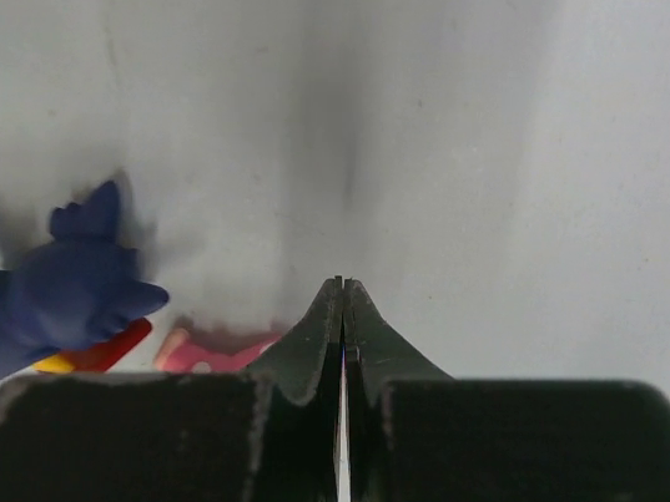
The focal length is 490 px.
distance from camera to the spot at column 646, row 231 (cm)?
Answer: 16.5 cm
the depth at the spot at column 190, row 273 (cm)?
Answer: 17.6 cm
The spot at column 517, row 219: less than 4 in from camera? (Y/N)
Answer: N
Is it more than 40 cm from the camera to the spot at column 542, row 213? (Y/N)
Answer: N
